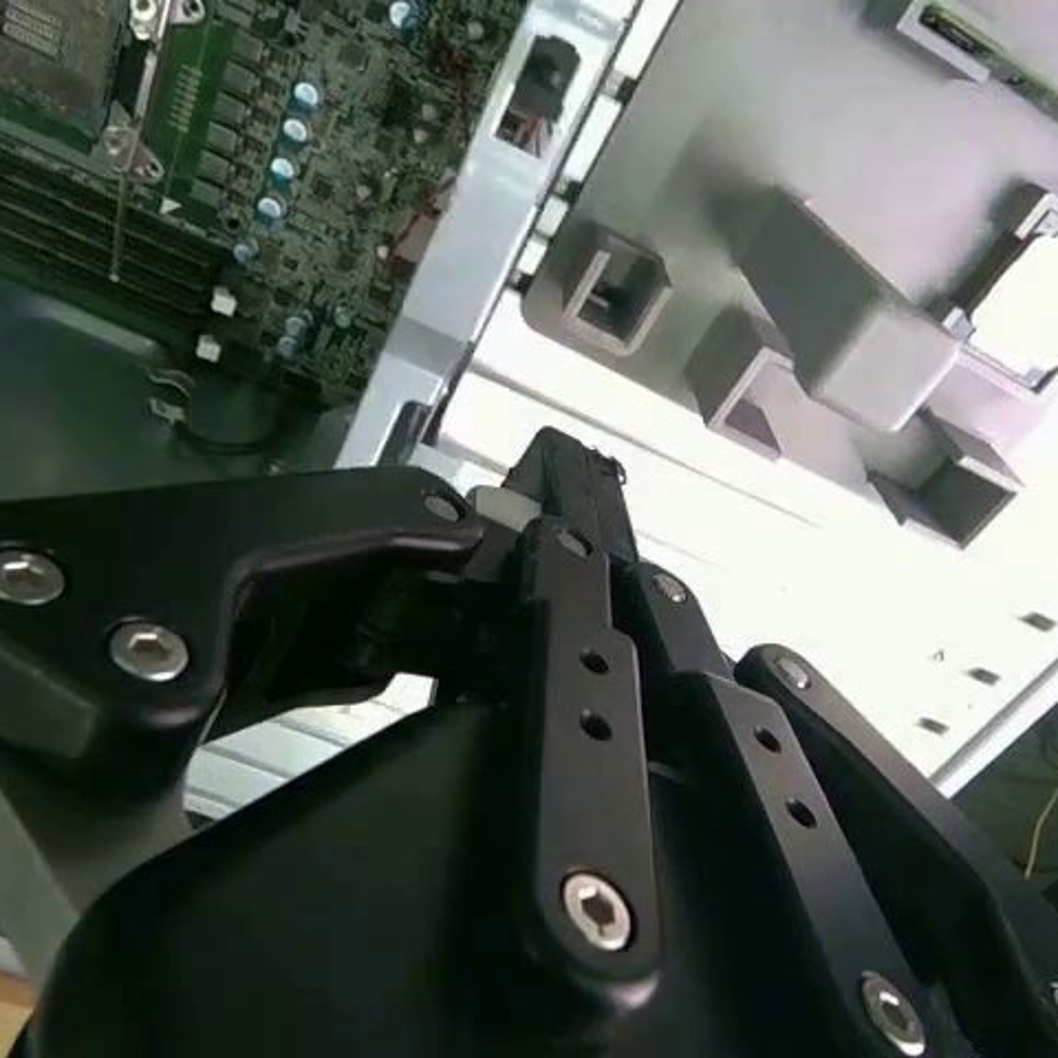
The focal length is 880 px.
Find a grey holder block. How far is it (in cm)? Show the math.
Location: (869, 353)
Endpoints: (794, 364), (875, 271)
Size in pixels = √((875 - 794)² + (364 - 271)²) = 123 px
Real size ≈ 3.0 cm
Distance = focal length × real size / size in pixels = 880 × 3.0 / 123 = 21.5 cm
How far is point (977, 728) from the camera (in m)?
0.465
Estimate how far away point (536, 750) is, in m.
0.075
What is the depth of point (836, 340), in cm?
21.2
